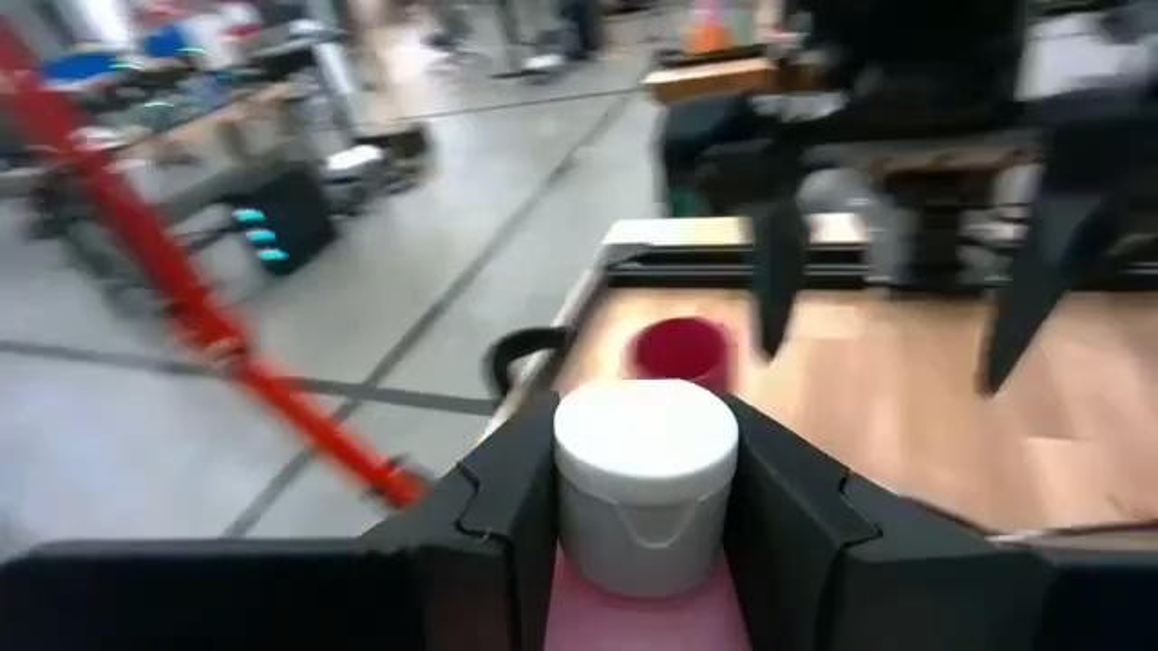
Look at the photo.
<question>nearer the camera? the red cup or the white jar at <645, 431></question>
<answer>The white jar</answer>
<question>The white jar at <645, 431> — how wide is it in reality? Measure in centimeters.</question>
<answer>2.3 centimeters</answer>
